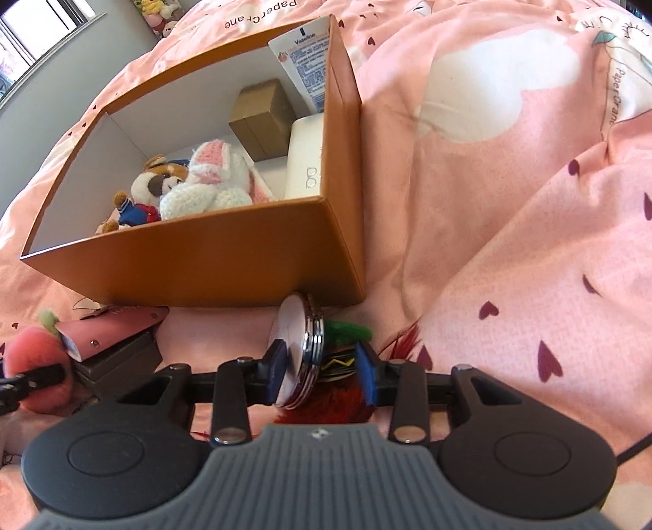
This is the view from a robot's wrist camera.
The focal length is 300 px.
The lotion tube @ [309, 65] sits 220 mm from the camera.
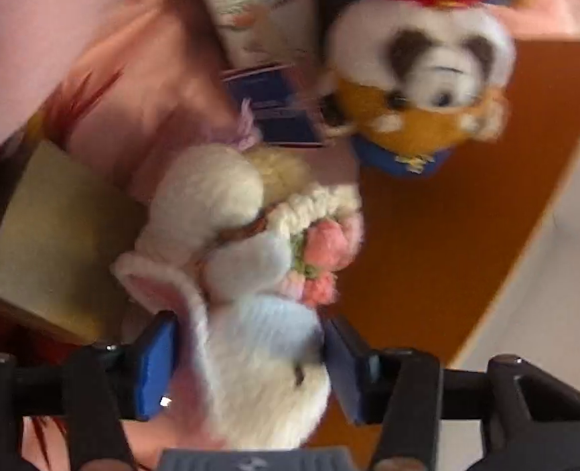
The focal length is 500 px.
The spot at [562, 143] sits 176 mm from the camera.
